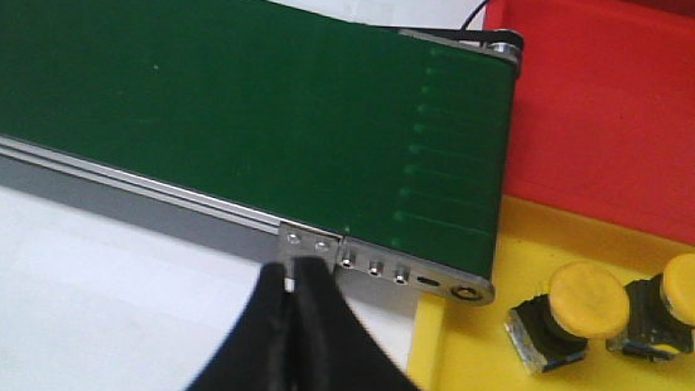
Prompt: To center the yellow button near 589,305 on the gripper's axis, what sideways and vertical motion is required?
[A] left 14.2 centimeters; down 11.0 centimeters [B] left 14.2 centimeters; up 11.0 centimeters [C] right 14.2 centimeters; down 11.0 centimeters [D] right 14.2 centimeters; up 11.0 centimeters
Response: C

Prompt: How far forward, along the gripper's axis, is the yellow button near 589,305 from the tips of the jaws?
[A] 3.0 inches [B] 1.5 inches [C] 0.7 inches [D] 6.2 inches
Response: D

